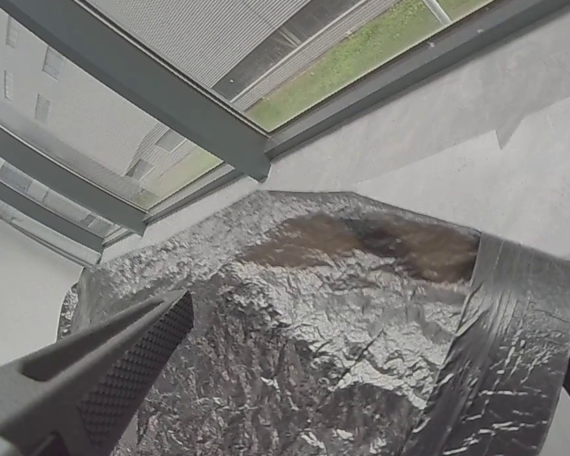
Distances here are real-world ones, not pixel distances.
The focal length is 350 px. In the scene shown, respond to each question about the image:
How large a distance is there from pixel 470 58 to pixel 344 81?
349 millimetres

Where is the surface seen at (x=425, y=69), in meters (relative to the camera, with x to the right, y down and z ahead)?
(0.357, -0.394, 0.766)

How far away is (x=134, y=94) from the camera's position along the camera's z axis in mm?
907

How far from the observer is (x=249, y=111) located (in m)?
1.07

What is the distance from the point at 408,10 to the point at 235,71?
1.694ft

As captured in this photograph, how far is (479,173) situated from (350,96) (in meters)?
0.46

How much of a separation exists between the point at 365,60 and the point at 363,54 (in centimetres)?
2.2

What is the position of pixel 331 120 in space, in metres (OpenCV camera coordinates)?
(0.140, -0.327, 1.021)

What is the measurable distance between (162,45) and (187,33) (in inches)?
4.07

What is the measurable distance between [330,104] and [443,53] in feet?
1.24

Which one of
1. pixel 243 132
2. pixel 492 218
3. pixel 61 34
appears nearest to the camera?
pixel 492 218

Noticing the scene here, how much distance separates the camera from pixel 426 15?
64.0 cm

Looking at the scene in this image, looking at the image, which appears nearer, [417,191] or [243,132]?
[417,191]

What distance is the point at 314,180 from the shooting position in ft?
3.48

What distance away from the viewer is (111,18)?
0.82m

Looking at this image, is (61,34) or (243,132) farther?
(243,132)

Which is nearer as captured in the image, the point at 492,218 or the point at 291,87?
the point at 492,218

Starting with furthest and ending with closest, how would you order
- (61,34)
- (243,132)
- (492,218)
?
(243,132)
(61,34)
(492,218)

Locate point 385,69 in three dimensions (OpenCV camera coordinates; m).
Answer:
(0.263, -0.415, 0.820)

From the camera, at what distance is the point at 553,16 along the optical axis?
0.51 metres

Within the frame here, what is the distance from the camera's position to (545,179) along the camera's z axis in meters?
0.49

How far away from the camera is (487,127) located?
0.63 m

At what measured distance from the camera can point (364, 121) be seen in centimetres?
96.8
